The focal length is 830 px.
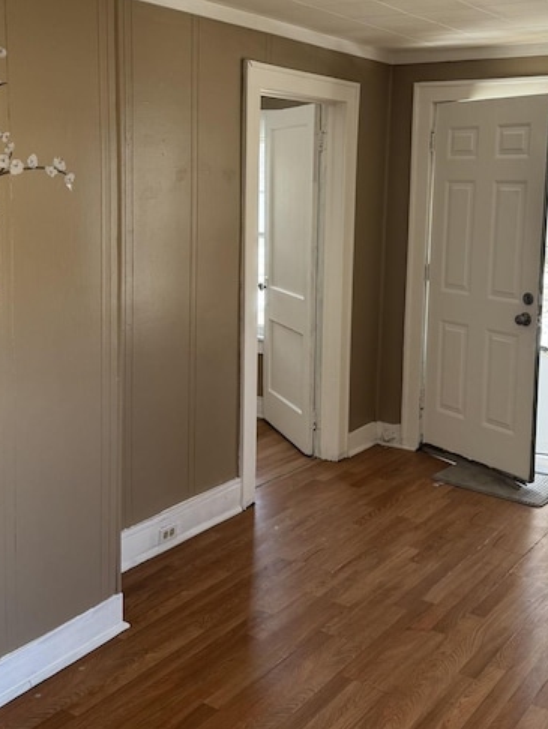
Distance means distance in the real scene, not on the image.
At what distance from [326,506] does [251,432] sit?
0.54 meters

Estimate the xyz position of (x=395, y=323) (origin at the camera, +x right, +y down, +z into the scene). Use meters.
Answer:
(0.74, -0.26, 5.09)

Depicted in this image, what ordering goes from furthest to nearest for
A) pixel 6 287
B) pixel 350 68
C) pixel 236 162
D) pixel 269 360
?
pixel 269 360
pixel 350 68
pixel 236 162
pixel 6 287

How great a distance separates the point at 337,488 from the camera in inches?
178

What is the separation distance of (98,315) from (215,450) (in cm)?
130

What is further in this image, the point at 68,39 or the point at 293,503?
the point at 293,503

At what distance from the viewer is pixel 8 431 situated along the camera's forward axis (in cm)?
260

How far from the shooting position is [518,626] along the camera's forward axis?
3.22m

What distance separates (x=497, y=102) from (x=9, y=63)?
2.81 m

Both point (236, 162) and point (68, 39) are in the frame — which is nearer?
point (68, 39)

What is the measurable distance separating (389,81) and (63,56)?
2.76 m

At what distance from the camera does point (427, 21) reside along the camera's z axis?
3.66 meters

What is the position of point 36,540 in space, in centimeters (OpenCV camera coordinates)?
(-76, 56, 277)

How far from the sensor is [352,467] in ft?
15.8

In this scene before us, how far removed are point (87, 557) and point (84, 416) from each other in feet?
1.63

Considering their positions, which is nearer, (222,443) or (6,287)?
(6,287)

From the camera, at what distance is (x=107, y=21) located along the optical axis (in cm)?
263

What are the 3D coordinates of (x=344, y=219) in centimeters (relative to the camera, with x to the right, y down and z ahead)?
(40, -82, 463)

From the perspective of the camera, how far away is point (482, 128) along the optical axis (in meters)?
4.43

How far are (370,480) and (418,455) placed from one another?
562 mm

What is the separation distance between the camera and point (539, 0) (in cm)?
314

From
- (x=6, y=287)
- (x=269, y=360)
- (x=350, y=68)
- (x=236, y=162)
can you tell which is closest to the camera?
(x=6, y=287)

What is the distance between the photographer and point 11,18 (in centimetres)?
237
